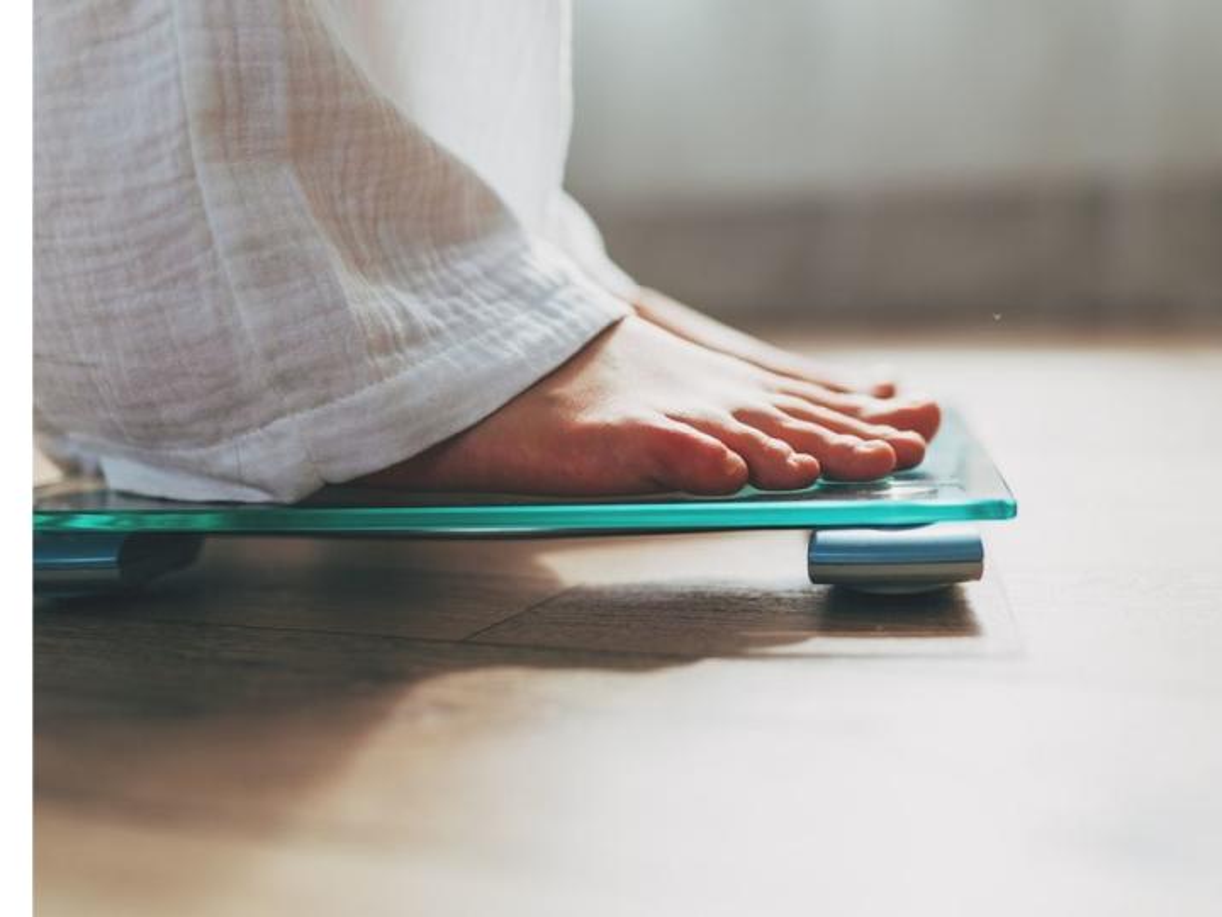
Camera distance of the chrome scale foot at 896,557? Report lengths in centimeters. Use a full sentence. In this image, the depth of the chrome scale foot at 896,557 is roughly 49.9 cm.
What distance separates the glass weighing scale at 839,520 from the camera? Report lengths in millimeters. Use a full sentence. From the viewpoint of this photo, the glass weighing scale at 839,520 is 504 mm away.
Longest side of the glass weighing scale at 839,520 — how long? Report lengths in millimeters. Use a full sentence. Lengthwise, the glass weighing scale at 839,520 comes in at around 273 mm.
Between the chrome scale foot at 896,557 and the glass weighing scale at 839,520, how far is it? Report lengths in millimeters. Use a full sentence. A string stretched from the glass weighing scale at 839,520 to the chrome scale foot at 896,557 would measure 19 mm.
